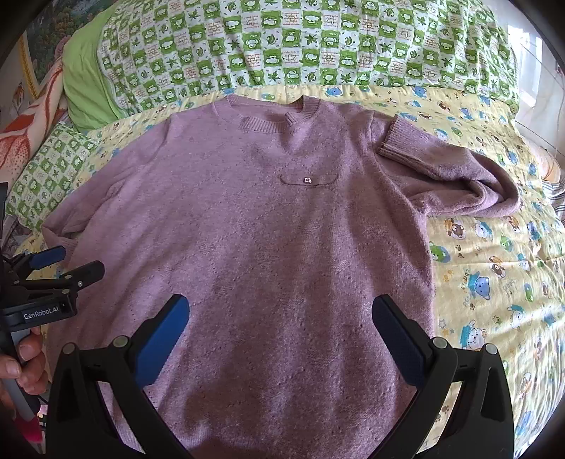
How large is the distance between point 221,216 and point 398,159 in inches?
9.58

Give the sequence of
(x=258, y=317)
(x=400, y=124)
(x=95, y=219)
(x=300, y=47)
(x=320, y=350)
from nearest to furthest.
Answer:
(x=320, y=350), (x=258, y=317), (x=95, y=219), (x=400, y=124), (x=300, y=47)

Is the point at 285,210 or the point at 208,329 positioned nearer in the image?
the point at 208,329

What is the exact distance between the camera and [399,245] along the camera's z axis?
0.609 ft

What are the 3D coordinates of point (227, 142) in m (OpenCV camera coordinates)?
(-0.083, -0.144, 0.321)

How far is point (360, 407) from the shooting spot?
0.363 ft

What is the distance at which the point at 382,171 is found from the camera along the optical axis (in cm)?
25.0

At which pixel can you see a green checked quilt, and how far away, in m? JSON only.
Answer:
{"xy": [300, 46], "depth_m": 0.340}

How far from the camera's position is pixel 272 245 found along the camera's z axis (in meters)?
0.212

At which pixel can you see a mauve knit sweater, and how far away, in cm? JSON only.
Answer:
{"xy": [268, 226], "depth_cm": 22.7}

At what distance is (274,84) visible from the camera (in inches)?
16.81

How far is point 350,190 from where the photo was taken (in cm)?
24.0

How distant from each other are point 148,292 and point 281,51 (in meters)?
0.505

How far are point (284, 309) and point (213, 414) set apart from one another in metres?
0.112

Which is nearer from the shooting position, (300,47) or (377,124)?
(377,124)

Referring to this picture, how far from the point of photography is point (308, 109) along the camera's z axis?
335 millimetres

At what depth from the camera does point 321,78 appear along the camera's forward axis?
40.1 cm

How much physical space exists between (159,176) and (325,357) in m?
0.324

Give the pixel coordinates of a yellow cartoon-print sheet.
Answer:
[494,268]

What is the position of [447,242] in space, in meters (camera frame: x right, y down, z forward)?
(0.187, 0.010, 0.190)
